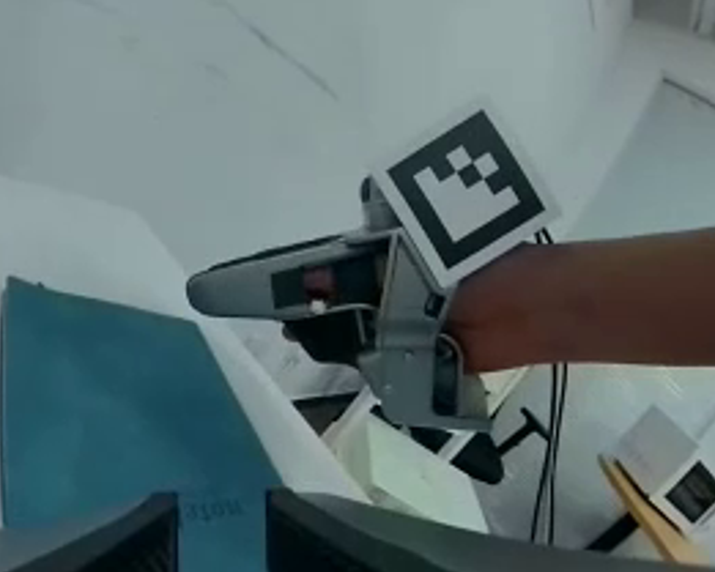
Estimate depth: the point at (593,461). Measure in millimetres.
approximately 2066 mm

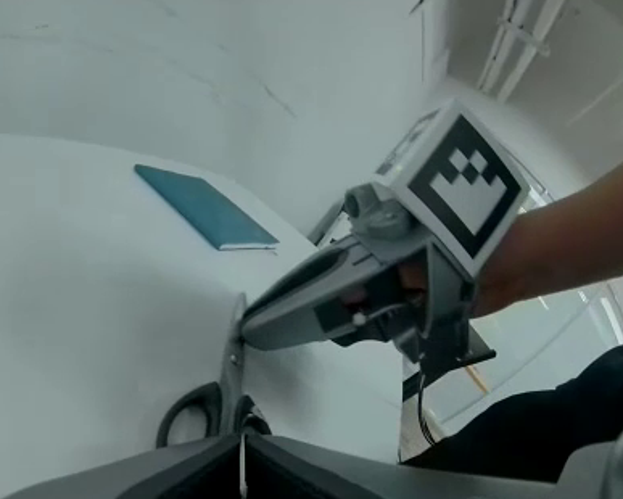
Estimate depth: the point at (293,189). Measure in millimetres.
approximately 1504 mm

